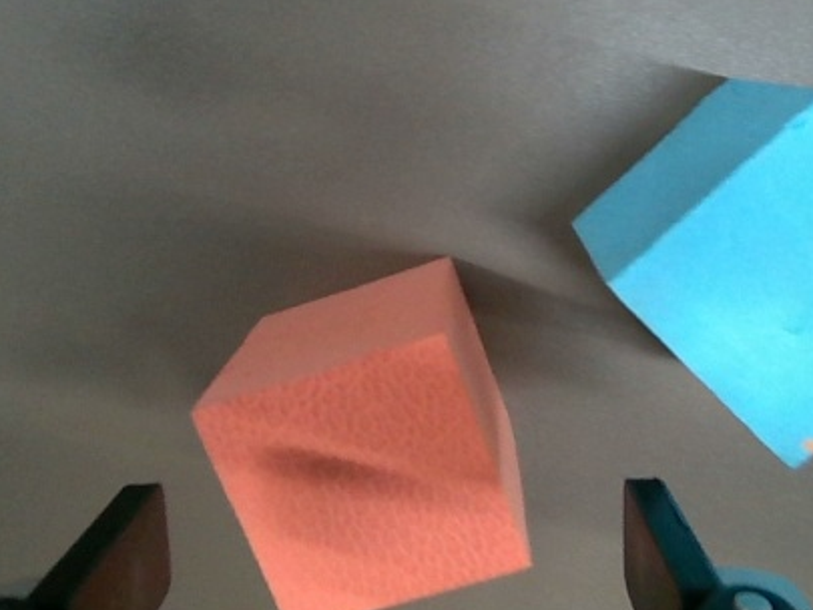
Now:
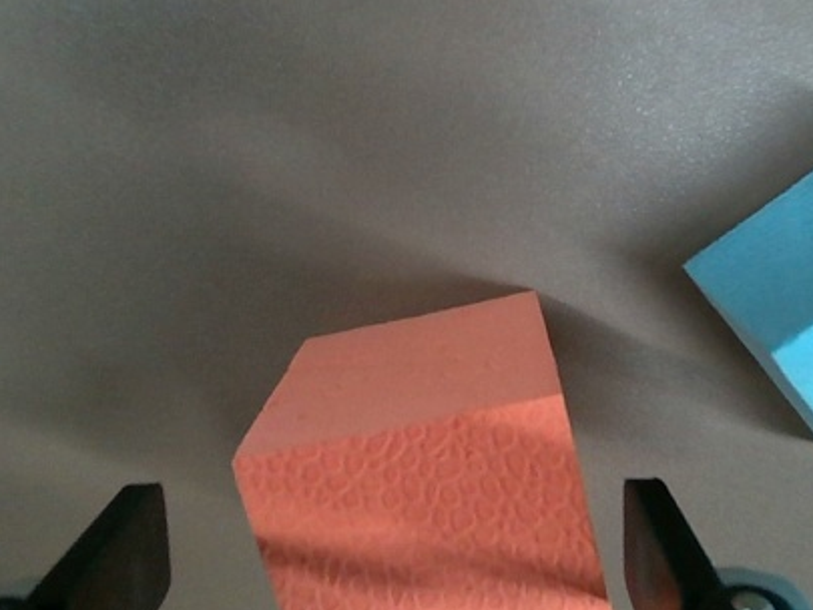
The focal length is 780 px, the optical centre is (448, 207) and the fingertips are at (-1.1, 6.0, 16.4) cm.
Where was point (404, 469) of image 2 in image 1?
[328, 405]
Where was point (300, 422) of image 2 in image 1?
[246, 377]
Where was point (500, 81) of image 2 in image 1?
[410, 77]
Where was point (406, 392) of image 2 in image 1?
[331, 346]
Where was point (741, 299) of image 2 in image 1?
[602, 244]
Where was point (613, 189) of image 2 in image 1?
[507, 164]
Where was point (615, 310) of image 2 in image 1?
[520, 267]
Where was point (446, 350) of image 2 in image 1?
[369, 311]
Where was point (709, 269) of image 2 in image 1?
[587, 223]
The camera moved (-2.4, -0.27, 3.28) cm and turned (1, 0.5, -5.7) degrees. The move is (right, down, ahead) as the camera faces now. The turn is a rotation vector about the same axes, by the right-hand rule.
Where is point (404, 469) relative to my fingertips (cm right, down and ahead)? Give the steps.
Same point in image 1: (328, 405)
Lens distortion: small
Corrected for the turn = (328, 405) rotated by (-1, -0.5, 5.7) degrees = (301, 406)
Shift in x = 301 - 404 = -103 px
Pixels from centre = 301 - 448 = -147 px
Depth = (focal length * move right - pixels from centre * move ahead) / shift = (780 * (-2.4) - (-147) * 3.28) / (-103) = (-1872 - (-482.16)) / (-103) = -1389.84 / (-103) = 13.5 cm
Right of the camera = (x - centre x) * depth / focal length = (404 - 448) * 13.5 / 780 = -0.8 cm
Down from the camera = (y - centre y) * depth / focal length = (469 - 207) * 13.5 / 780 = 4.5 cm
From the fingertips = (right, down, depth) - fingertips = (-0.8, 4.5, 13.5) - (-1.1, 6.0, 16.4) = (0.3, -1.5, -2.9) cm
Would the fingertips close on that exact spot? maybe
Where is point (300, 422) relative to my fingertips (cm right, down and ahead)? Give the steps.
Same point in image 1: (246, 377)
Lens distortion: small
Corrected for the turn = (246, 377) rotated by (-1, -0.5, 5.7) degrees = (221, 370)
Shift in x = 221 - 300 = -79 px
Pixels from centre = 221 - 448 = -227 px
Depth = (focal length * move right - pixels from centre * move ahead) / shift = (780 * (-2.4) - (-227) * 3.28) / (-79) = (-1872 - (-744.56)) / (-79) = -1127.44 / (-79) = 14.3 cm
Right of the camera = (x - centre x) * depth / focal length = (300 - 448) * 14.3 / 780 = -2.7 cm
Down from the camera = (y - centre y) * depth / focal length = (422 - 207) * 14.3 / 780 = 3.9 cm
From the fingertips = (right, down, depth) - fingertips = (-2.7, 3.9, 14.3) - (-1.1, 6.0, 16.4) = (-1.6, -2.1, -2.1) cm
Would the fingertips close on that exact spot? no
